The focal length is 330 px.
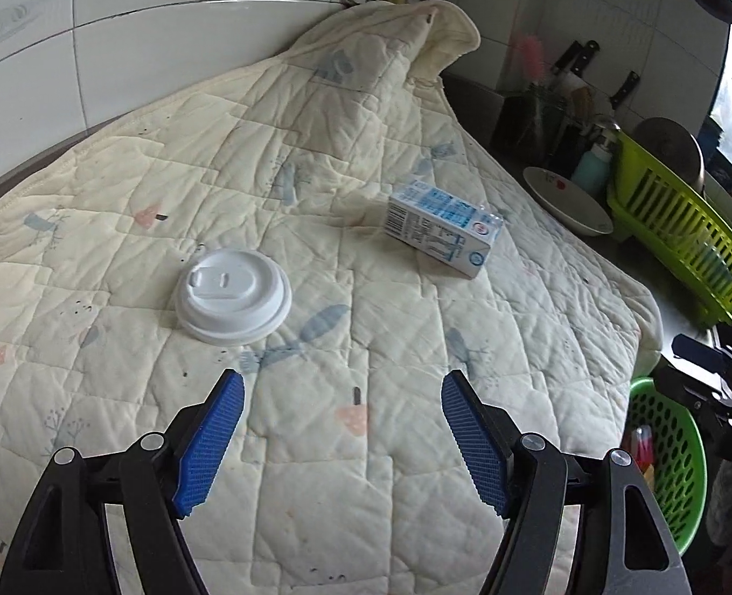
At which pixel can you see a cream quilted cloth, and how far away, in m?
(286,479), 0.171 m

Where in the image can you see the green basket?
(668, 458)

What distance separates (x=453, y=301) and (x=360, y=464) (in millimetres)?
164

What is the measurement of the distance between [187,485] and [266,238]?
26.4 cm

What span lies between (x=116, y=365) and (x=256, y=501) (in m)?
0.139

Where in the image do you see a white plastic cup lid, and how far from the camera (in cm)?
[232,296], 23.1 cm

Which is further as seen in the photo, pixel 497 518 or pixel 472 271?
pixel 472 271

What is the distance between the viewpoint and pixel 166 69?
0.750 feet

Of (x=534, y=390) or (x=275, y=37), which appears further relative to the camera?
(x=275, y=37)

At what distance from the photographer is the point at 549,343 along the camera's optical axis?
275 mm

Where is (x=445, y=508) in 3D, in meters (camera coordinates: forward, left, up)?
(0.173, -0.051, -0.131)

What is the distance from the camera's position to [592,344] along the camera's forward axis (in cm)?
28.5

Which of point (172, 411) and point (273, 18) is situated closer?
point (172, 411)

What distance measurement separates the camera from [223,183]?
1.003 feet

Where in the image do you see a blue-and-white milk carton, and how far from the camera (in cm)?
[441,228], 29.5 cm

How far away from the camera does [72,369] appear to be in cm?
17.3

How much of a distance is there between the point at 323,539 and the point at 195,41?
0.435m

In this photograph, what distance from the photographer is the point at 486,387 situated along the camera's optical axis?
237 mm

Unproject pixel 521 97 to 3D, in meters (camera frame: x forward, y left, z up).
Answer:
(0.552, -0.335, 0.414)

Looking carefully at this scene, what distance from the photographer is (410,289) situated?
28.9 centimetres

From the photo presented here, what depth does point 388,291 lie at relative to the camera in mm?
284
